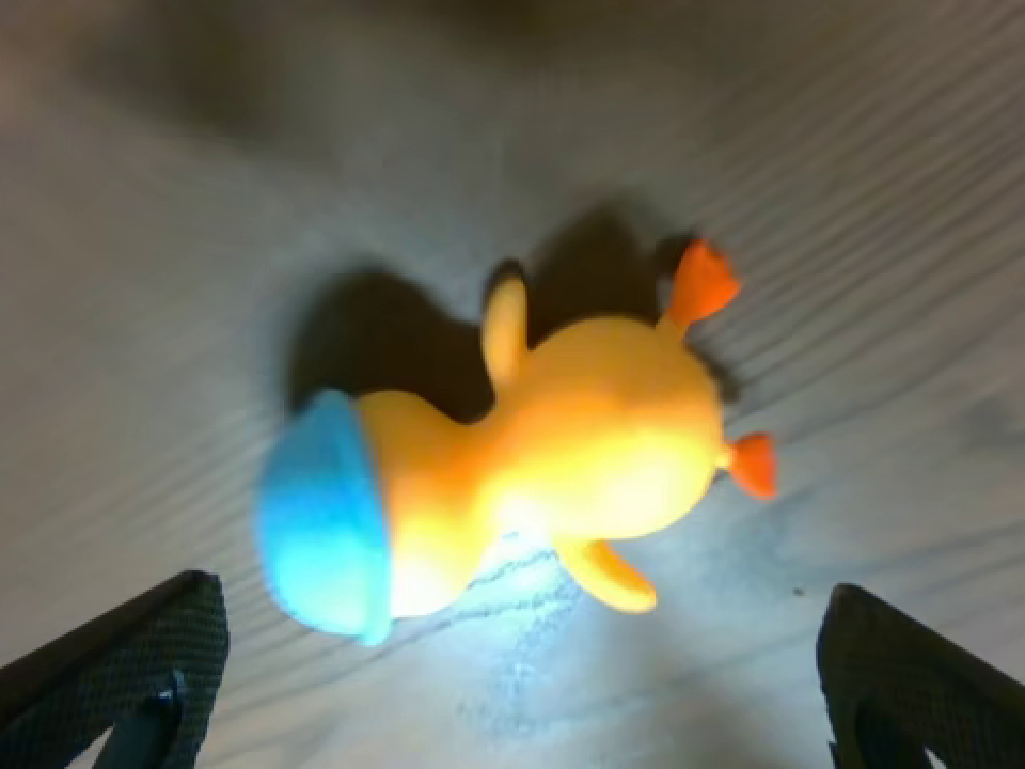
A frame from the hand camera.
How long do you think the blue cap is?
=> Roughly 0.047 metres.
